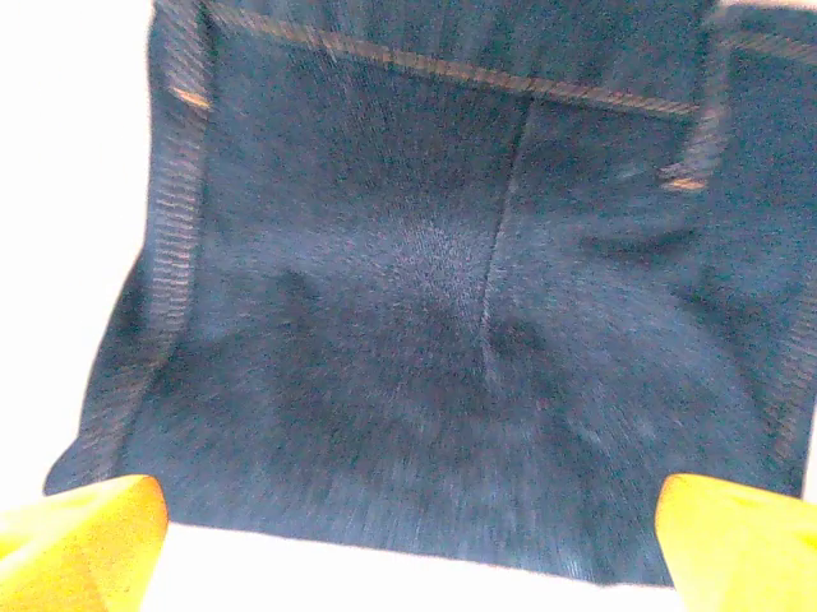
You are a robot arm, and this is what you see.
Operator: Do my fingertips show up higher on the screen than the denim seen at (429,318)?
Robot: no
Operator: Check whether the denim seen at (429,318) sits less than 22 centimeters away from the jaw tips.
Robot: yes
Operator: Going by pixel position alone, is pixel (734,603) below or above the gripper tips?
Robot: below
